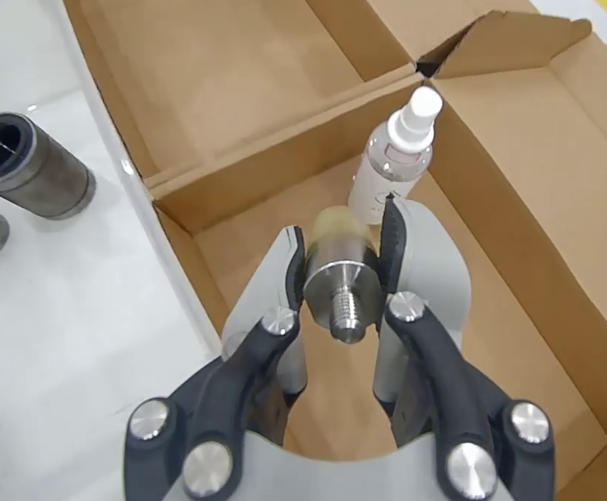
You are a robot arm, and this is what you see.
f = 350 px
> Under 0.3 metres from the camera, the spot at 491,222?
Yes
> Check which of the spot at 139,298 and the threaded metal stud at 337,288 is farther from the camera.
The spot at 139,298
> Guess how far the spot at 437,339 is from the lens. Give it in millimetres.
Approx. 80 millimetres
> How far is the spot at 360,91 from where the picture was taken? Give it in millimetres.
Approx. 245 millimetres
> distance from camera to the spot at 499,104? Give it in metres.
Approx. 0.264 metres
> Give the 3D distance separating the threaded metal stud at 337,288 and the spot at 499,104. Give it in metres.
Approx. 0.257 metres
